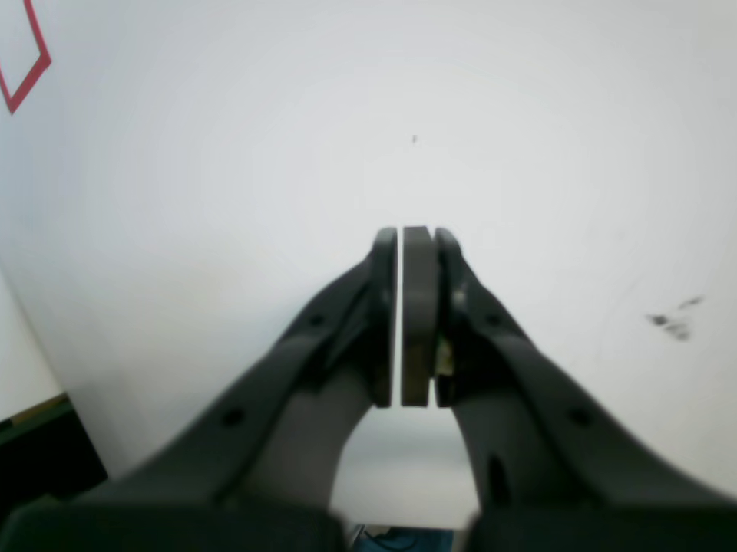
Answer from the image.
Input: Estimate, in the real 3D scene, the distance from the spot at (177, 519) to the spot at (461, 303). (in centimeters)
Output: 6.3 centimeters
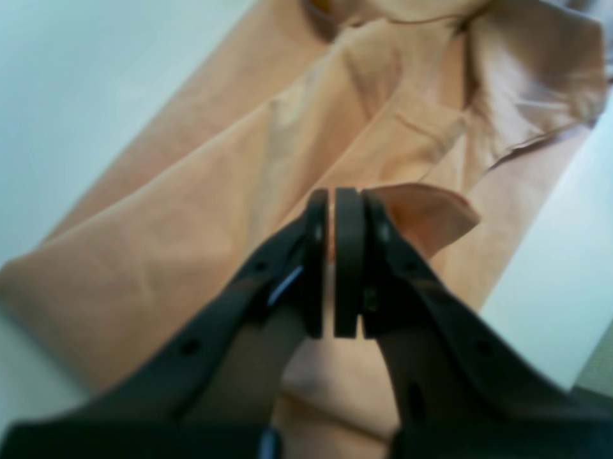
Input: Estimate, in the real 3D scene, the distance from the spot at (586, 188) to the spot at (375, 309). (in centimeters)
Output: 18.3 centimeters
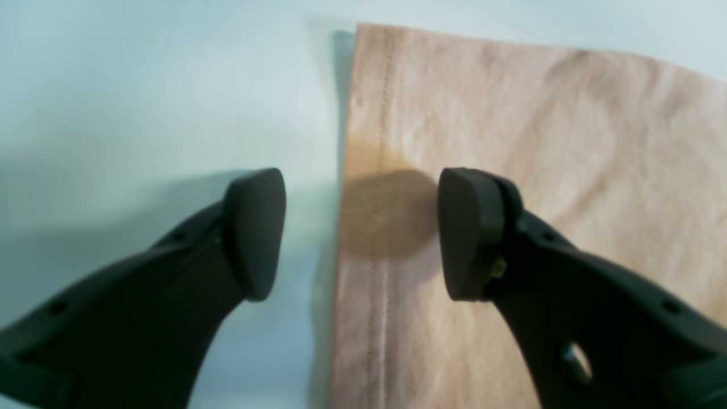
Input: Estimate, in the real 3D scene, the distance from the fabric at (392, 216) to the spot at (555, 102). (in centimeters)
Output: 8.1 centimeters
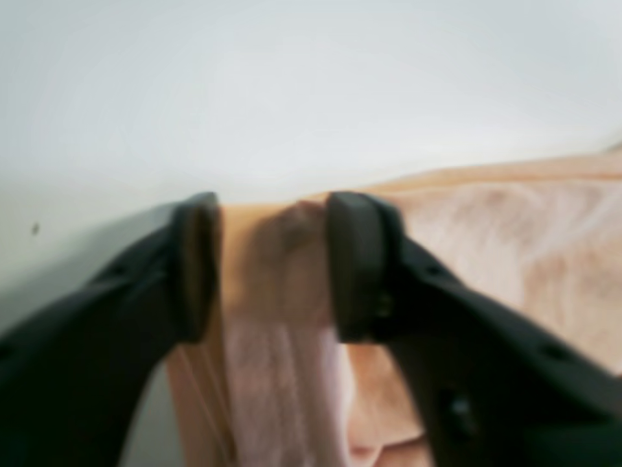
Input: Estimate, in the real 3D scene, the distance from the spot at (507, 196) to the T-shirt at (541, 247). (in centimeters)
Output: 2.3 centimeters
